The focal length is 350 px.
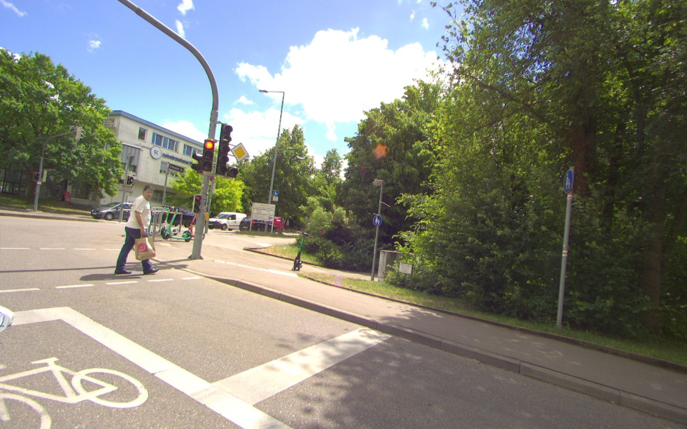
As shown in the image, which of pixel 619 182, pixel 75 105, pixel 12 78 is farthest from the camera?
pixel 75 105

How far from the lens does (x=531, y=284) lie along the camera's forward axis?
9.05 m

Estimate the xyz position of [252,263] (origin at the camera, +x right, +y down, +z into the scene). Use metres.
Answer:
(-2.89, 1.18, 10.96)

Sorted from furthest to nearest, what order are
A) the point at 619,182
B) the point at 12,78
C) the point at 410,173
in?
1. the point at 12,78
2. the point at 410,173
3. the point at 619,182

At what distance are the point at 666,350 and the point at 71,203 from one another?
162 feet

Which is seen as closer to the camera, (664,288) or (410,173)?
(664,288)

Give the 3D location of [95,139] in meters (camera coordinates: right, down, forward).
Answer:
(-21.83, -7.09, 30.89)

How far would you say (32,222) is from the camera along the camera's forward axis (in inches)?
579

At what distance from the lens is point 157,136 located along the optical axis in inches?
1668

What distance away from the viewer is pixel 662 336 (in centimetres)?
759

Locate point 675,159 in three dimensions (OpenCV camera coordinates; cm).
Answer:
(667, -125, 712)

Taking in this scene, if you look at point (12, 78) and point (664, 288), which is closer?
point (664, 288)

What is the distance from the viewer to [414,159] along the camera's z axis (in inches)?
896

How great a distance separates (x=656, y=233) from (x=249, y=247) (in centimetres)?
1500

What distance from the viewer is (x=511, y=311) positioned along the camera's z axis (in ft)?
25.3

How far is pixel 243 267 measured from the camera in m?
9.48

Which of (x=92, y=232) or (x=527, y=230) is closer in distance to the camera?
(x=527, y=230)

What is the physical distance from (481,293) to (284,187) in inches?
859

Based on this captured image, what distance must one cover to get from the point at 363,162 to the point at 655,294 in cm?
1769

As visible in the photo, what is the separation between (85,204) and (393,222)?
35001 millimetres

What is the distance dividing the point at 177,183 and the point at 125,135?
24.5 feet

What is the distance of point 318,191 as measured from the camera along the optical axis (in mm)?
27579

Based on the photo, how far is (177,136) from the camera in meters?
44.3
